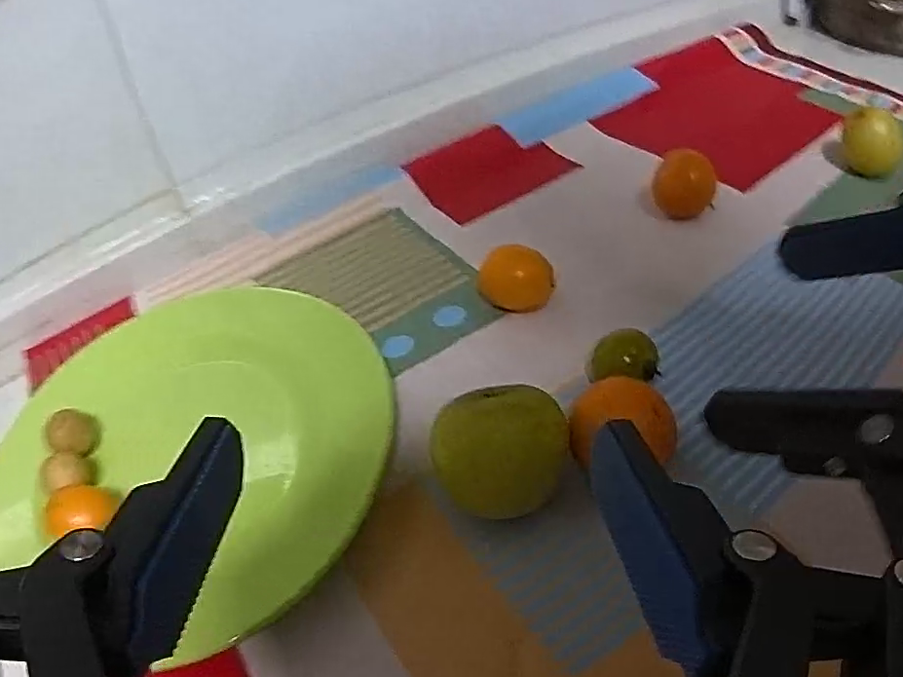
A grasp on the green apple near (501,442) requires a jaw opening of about 1.8 inches.
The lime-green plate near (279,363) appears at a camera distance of 11.3 inches.
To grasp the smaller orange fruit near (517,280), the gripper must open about 1.5 inches.
